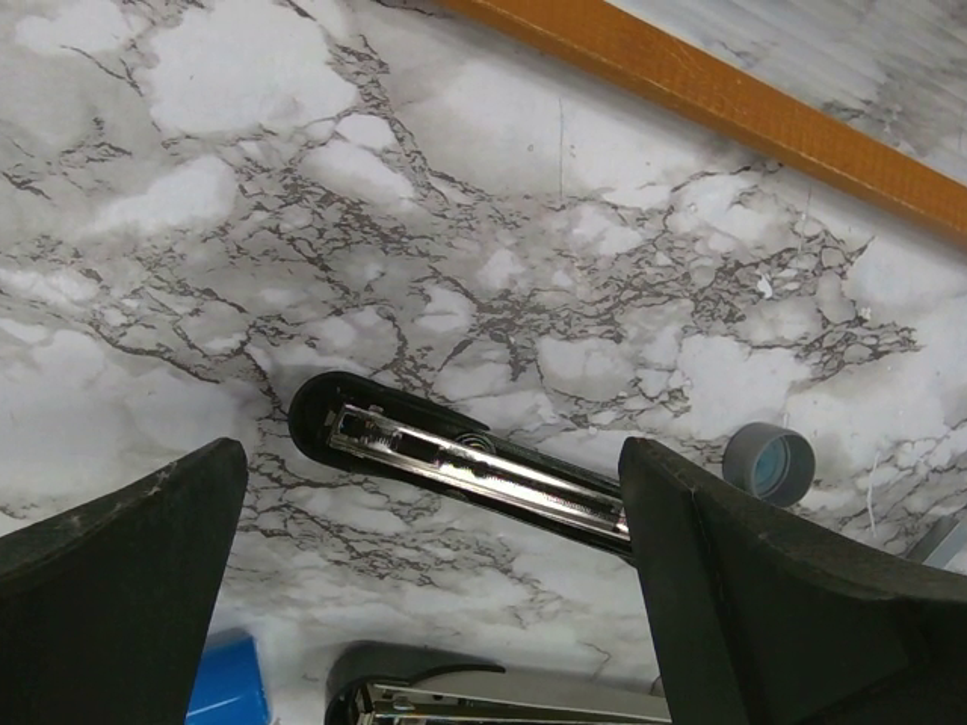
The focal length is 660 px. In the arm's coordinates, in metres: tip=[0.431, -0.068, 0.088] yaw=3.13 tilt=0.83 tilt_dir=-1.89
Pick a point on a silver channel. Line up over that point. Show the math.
Silver channel: pixel (600, 517)
Where the gripper would land: (391, 420)
Error right in the picture ≈ 0.071 m
Error up in the picture ≈ -0.036 m
Picture right, in the arm's axes = (cos(yaw), sin(yaw)) = (cos(3.13), sin(3.13)) = (-1.000, 0.012)
Picture up, in the arm's axes = (-sin(yaw), cos(yaw)) = (-0.012, -1.000)
Move = error right · picture right + error up · picture up = 0.071 · (-1.000, 0.012) + (-0.036) · (-0.012, -1.000) = (-0.071, 0.037) m
Target = tip + move = (0.431, -0.068) + (-0.071, 0.037) = (0.360, -0.031) m
Length of the move = √((-0.071)² + 0.037²) = 0.080 m
Lined up before the move (within 0.02 m)? 0.080 ≥ 0.02, so no
